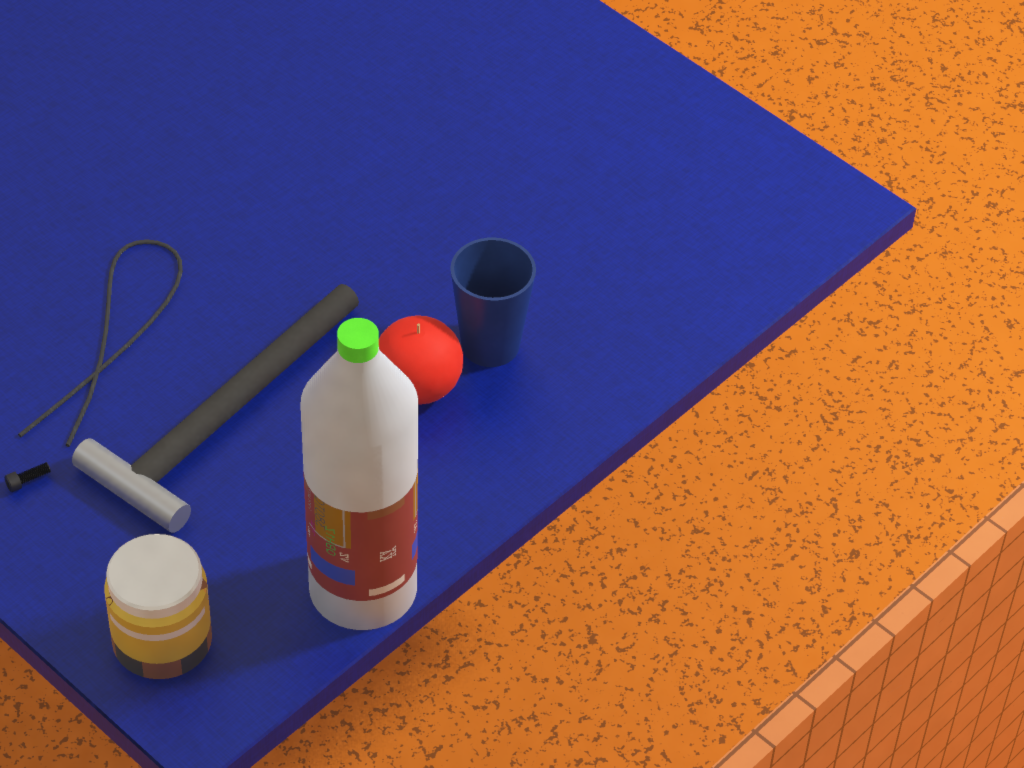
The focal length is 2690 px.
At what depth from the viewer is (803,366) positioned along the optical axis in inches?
126.73

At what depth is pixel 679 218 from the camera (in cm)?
247.3

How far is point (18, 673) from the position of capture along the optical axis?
2902 mm

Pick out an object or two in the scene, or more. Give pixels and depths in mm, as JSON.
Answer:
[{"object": "bottle", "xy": [360, 483], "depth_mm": 2020}]

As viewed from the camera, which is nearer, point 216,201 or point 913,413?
point 216,201

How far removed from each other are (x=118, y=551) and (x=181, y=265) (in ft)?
1.31

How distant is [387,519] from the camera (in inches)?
81.23

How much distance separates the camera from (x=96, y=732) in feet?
9.37

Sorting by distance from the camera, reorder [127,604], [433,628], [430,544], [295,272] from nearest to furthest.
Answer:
[127,604] → [430,544] → [295,272] → [433,628]

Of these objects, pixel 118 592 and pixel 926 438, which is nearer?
pixel 118 592

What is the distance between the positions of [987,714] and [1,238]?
38.07 inches

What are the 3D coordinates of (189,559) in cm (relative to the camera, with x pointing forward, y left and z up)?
(208.6, 25.0, -13.6)

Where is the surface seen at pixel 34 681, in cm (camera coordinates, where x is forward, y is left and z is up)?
(289.6, 51.3, -32.0)

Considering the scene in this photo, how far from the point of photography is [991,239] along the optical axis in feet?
11.04

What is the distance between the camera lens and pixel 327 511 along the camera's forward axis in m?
2.06

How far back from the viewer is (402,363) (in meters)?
2.27

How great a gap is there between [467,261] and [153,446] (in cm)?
31.2

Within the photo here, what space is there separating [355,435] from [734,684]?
41.04 inches
